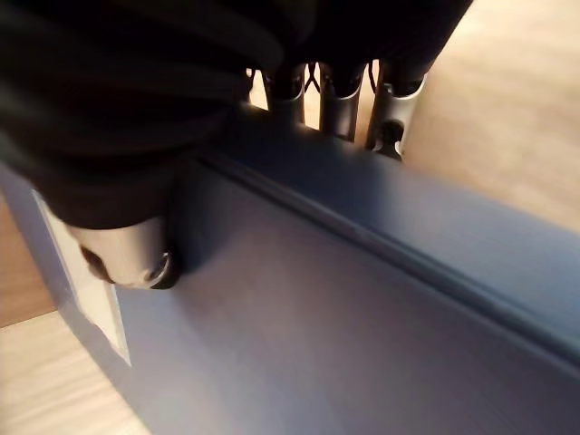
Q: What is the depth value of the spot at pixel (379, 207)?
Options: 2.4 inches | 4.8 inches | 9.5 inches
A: 2.4 inches
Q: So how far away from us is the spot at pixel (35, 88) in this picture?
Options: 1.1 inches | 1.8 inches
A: 1.8 inches
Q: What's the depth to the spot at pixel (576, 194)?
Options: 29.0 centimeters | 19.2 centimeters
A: 19.2 centimeters
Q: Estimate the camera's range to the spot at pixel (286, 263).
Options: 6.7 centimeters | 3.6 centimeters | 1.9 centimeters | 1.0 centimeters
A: 6.7 centimeters
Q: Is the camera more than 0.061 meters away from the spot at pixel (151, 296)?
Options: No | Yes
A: Yes
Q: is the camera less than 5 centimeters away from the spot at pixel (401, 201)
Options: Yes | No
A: No
